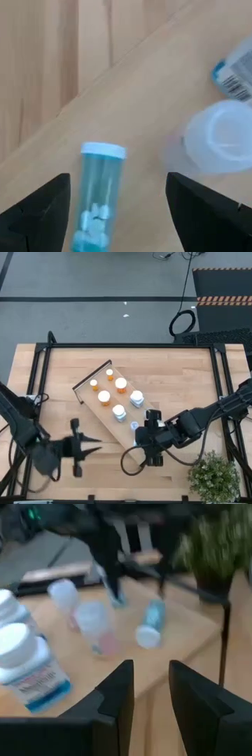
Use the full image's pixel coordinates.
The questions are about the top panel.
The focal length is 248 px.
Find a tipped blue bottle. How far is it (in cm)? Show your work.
Pixel: (98, 198)
Endpoints: (80, 198), (116, 202)
Span in the image = √((116 − 80)² + (202 − 198)²) = 36 px
Actual span ≈ 2.1 cm
Depth = focal length × actual span ÷ span in the image = 248 × 2.1 ÷ 36 = 14.5 cm
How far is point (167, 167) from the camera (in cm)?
16.0
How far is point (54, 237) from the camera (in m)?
0.08
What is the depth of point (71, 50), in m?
0.33
